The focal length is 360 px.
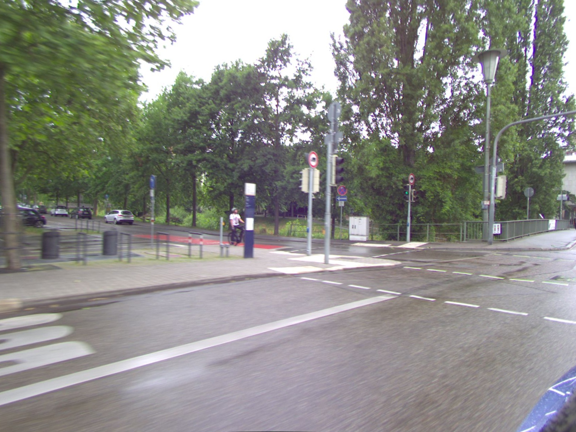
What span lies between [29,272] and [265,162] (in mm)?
18374

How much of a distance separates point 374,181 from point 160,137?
18.5m

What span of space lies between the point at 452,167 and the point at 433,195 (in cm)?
161

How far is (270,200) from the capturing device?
32.5 meters

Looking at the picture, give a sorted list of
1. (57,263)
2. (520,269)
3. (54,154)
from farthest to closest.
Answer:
(54,154) > (520,269) > (57,263)

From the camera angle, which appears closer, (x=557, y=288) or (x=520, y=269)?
(x=557, y=288)

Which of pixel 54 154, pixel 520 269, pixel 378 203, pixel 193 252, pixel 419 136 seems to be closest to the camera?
pixel 520 269

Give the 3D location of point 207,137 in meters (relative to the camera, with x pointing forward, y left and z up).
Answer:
(26.62, 6.05, 5.67)

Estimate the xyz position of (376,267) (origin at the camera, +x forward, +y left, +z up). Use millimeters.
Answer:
(10449, -2548, -1433)

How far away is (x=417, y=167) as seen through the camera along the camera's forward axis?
64.8 feet

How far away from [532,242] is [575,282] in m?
10.7

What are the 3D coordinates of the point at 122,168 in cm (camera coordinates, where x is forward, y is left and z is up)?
(3452, 1628, 448)

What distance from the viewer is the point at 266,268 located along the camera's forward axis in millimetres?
9577

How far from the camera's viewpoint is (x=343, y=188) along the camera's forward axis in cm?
2245

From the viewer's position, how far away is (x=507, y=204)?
44659 mm

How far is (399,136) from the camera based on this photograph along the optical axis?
17.8 m

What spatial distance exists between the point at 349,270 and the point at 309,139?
18.1 meters

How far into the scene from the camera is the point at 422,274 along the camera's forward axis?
933 cm

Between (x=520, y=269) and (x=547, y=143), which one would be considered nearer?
(x=520, y=269)

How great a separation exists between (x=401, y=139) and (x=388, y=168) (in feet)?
7.94

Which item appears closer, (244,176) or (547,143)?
(244,176)

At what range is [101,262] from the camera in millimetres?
10336

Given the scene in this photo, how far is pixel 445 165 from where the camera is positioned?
61.8ft
